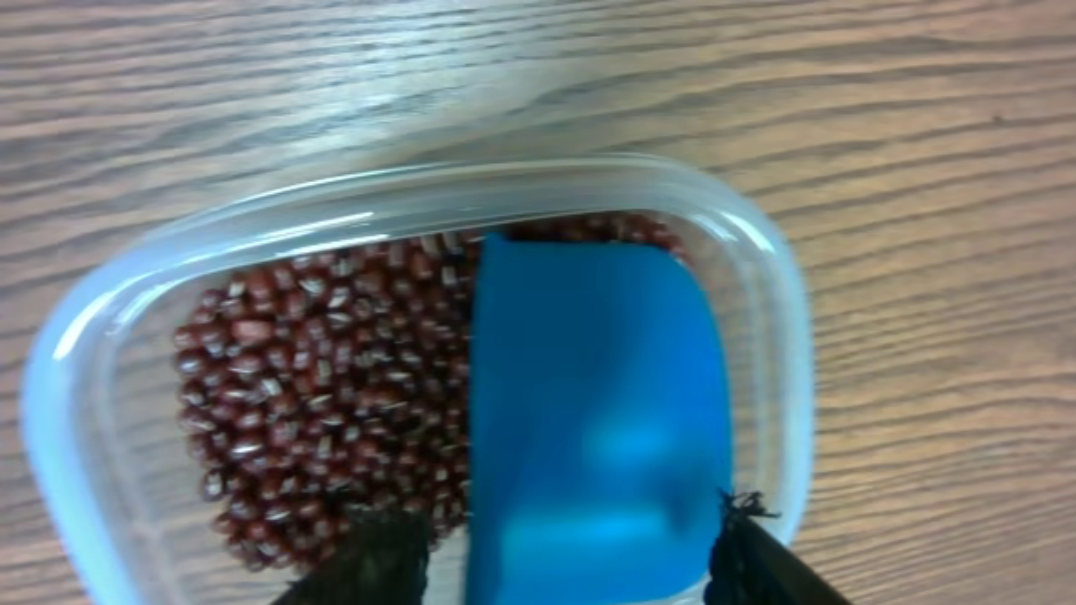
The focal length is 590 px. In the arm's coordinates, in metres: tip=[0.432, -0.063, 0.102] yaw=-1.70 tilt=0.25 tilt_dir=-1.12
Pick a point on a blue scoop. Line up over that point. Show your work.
Blue scoop: at (600, 416)
Going straight down, the gripper lands at: (549, 461)
Error right in the image ≈ 0.011 m
Error up in the image ≈ 0.007 m
Image right, in the arm's axes = (cos(yaw), sin(yaw)) = (cos(-1.70), sin(-1.70)) = (-0.129, -0.992)
Image up, in the arm's axes = (-sin(yaw), cos(yaw)) = (0.992, -0.129)
Move = error right × image right + error up × image up = 0.011 × (-0.129, -0.992) + 0.007 × (0.992, -0.129) = (0.006, -0.012) m
Goal = tip + move = (0.432, -0.063) + (0.006, -0.012) = (0.438, -0.075) m
Length of the move = √(0.006² + (-0.012)²) = 0.013 m
Already lined up (within 0.02 m)? 0.013 < 0.02, so yes
